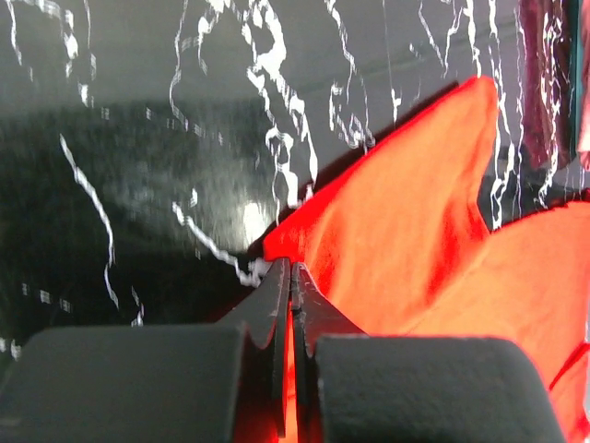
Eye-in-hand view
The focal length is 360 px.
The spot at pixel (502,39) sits 27.1 centimetres from the camera.
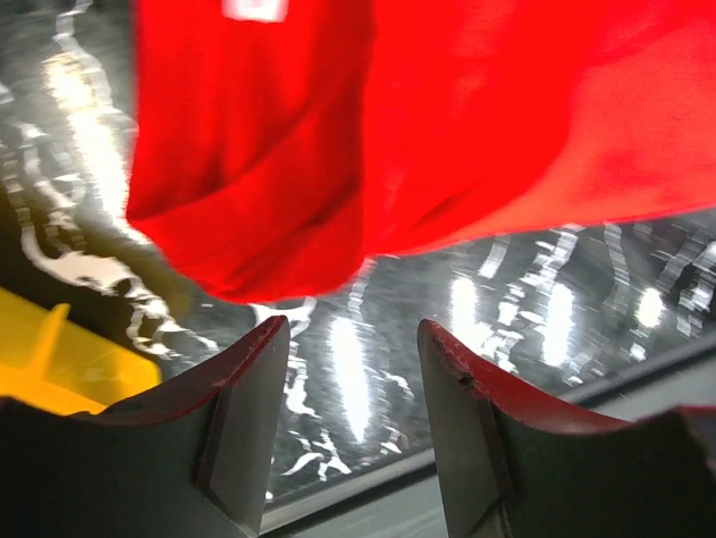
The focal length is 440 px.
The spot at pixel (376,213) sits 15.9 centimetres from the camera.
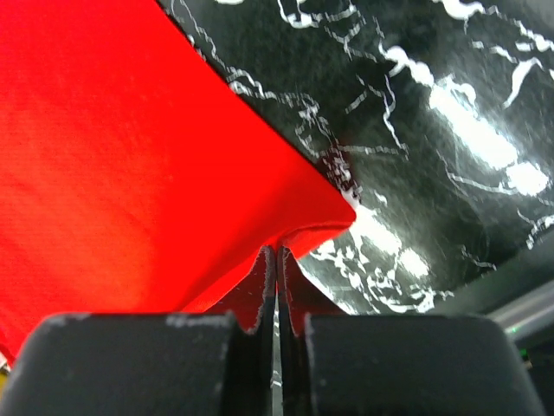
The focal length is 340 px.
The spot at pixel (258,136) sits 22.6 centimetres from the camera.
